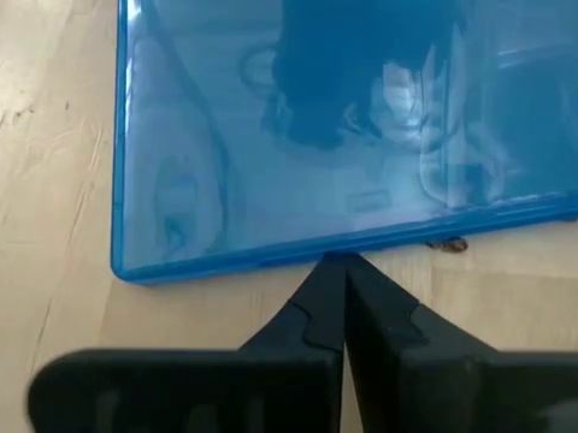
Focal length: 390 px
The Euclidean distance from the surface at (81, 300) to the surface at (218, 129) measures 6.6 cm.
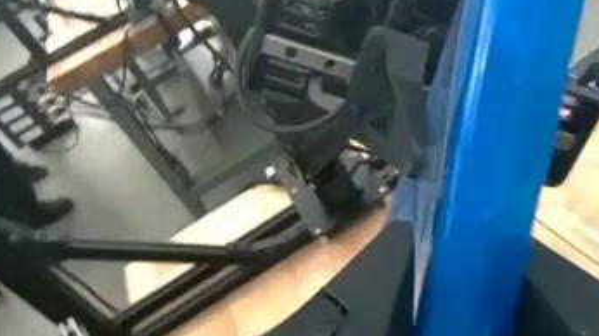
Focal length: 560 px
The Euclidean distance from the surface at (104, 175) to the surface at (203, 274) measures 248.9 cm.
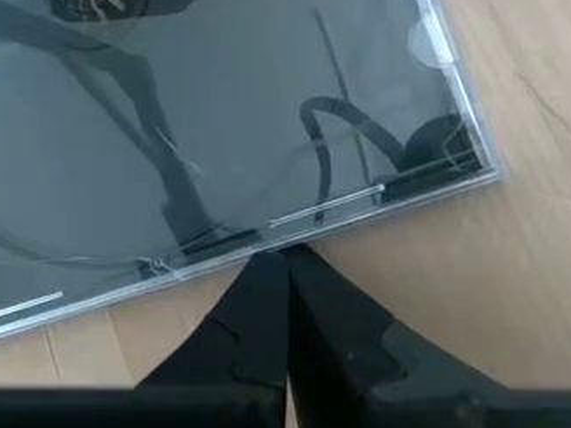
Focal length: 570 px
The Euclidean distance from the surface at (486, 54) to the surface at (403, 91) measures 1.4 cm.
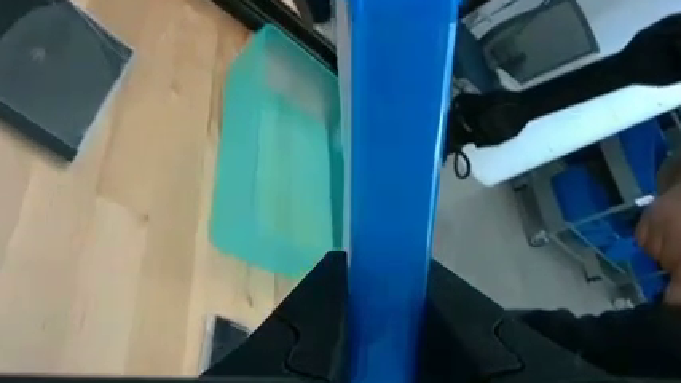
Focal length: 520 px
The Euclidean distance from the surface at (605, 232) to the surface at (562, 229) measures 36.7 cm.
